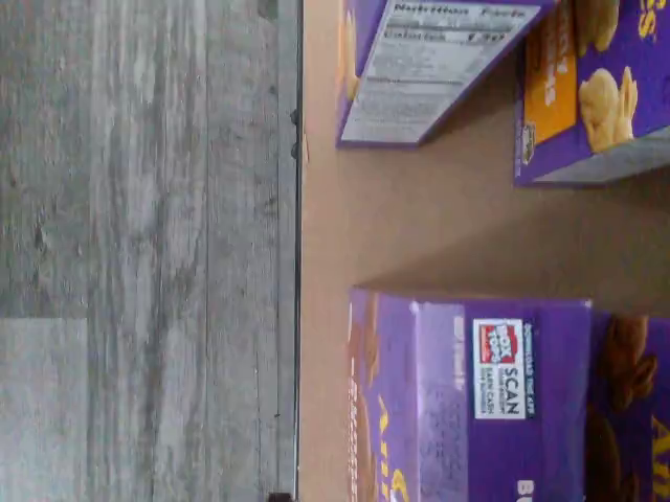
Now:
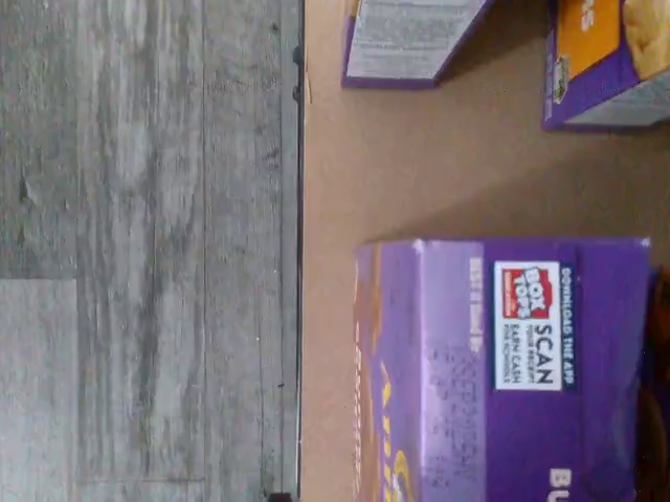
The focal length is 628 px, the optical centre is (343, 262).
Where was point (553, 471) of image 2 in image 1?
[519, 482]
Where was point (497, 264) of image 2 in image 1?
[475, 321]
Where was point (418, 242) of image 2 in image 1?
[413, 304]
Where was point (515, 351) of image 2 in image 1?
[489, 389]
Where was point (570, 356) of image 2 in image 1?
[531, 392]
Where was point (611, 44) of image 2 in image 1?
[570, 120]
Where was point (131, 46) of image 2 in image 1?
[141, 105]
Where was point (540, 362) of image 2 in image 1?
[509, 397]
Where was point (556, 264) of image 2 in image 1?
[520, 321]
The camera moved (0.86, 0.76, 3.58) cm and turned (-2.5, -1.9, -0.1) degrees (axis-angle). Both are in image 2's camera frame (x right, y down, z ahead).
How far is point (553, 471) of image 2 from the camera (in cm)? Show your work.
Same point in image 1: (519, 482)
Lens distortion: small
Without the rotation = (519, 482) rotated by (2.5, 1.9, 0.1) degrees = (539, 454)
Disparity in y = 454 - 471 = -17 px
Pixels from centre = 454 - 262 = 192 px
Depth = (focal length * move down - pixels from centre * move ahead) / disparity = (628 * 0.76 - 192 * 3.58) / (-17) = (477.28 - 687.36) / (-17) = -210.08 / (-17) = 12.4 cm
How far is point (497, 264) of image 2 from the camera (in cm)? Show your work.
Same point in image 1: (475, 321)
Lens distortion: small
Without the rotation = (475, 321) rotated by (2.5, 1.9, 0.1) degrees = (496, 294)
Disparity in y = 294 - 264 = 30 px
Pixels from centre = 294 - 262 = 32 px
Depth = (focal length * move down - pixels from centre * move ahead) / disparity = (628 * 0.76 - 32 * 3.58) / 30 = (477.28 - 114.56) / 30 = 362.72 / 30 = 12.1 cm
